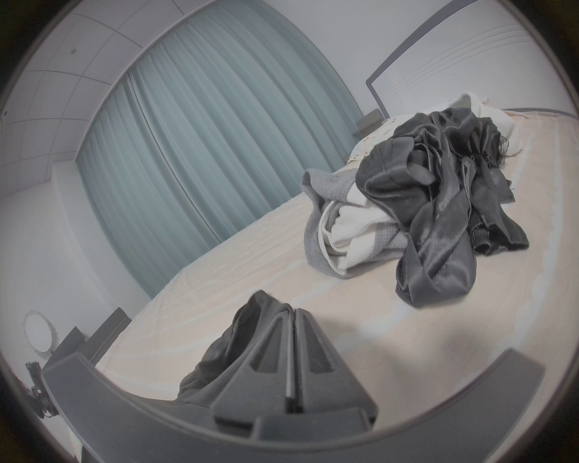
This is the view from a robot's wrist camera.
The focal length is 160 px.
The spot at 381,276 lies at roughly 0.13 m from the camera.
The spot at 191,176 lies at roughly 1.25 m from the camera.
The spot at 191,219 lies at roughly 1.37 m from the camera.
